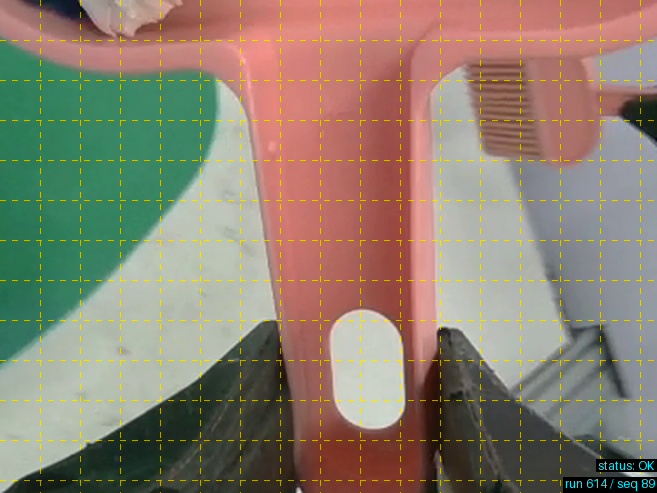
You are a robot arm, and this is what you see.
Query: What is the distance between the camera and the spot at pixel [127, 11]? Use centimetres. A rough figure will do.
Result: 11 centimeters.
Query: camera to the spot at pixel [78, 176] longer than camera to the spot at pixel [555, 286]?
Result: No.
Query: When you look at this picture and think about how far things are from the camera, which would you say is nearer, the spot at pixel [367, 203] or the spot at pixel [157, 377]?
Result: The spot at pixel [367, 203].
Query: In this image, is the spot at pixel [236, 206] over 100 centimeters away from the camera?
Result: No.
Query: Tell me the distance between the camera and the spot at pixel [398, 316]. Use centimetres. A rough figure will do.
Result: 12 centimeters.
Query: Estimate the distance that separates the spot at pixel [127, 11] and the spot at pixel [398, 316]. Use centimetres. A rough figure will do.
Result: 6 centimeters.
